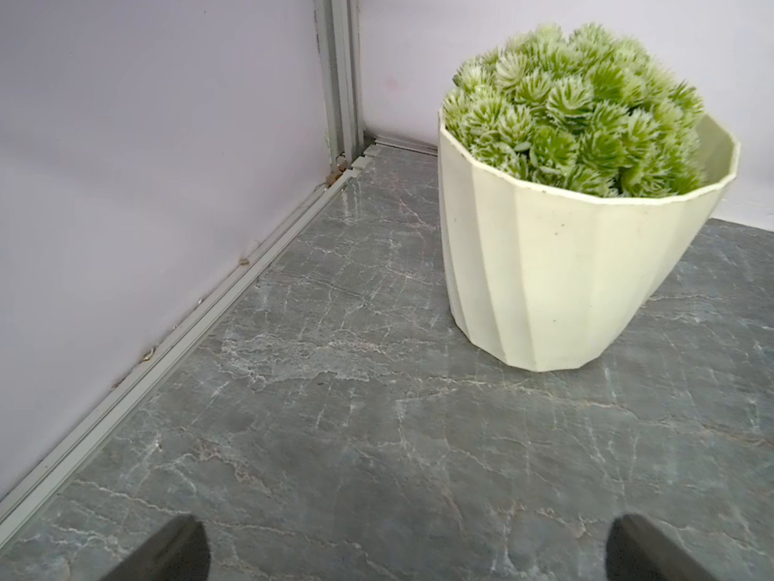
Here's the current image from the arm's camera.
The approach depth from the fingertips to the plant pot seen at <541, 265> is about 10.7 cm.
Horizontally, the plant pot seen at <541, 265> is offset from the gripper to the right.
